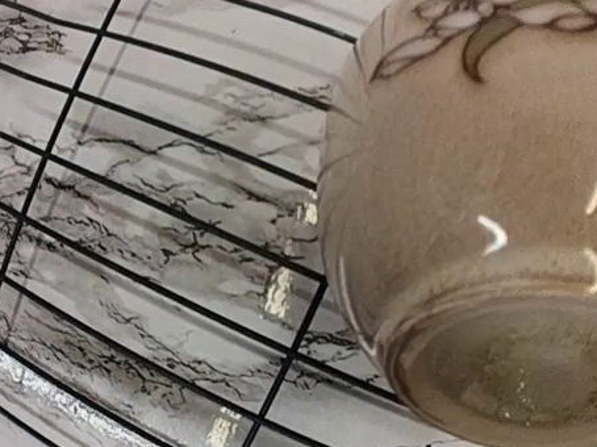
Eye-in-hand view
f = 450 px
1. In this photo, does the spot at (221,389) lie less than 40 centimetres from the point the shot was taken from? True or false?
True
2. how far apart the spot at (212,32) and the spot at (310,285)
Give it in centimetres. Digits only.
11.0
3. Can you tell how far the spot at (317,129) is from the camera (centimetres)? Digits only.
17.0
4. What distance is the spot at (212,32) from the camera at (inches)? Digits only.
6.9
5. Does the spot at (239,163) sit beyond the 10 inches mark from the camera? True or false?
False
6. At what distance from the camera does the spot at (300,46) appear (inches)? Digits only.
6.8
